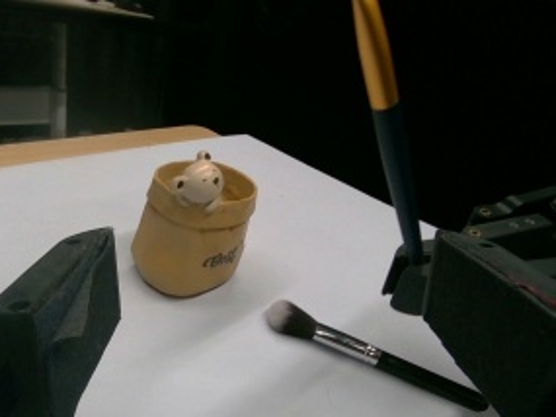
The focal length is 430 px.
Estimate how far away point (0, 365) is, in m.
0.064
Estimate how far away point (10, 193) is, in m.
0.378
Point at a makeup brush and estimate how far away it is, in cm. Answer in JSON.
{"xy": [375, 353], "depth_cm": 28.4}
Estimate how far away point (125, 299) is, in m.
0.294
